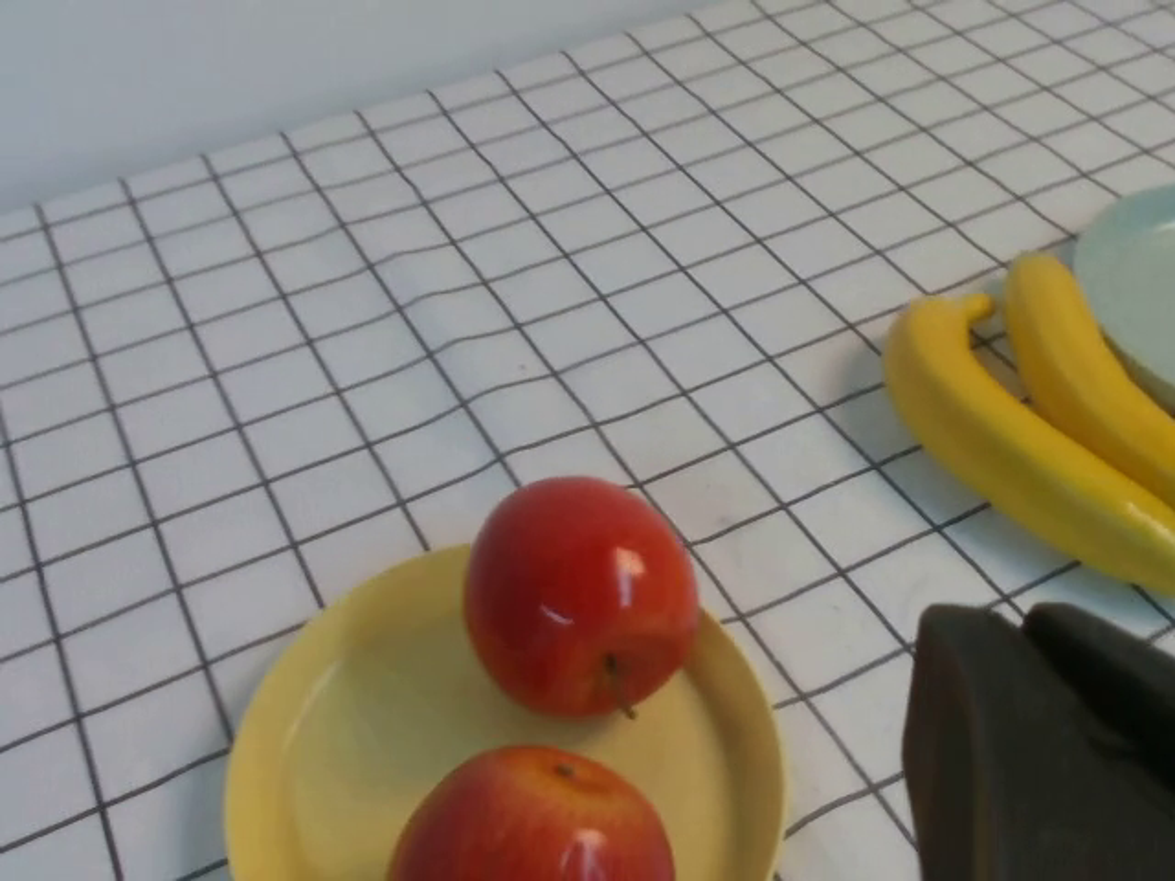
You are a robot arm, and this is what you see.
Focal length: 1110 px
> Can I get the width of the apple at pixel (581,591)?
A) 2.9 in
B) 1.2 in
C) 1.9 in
A
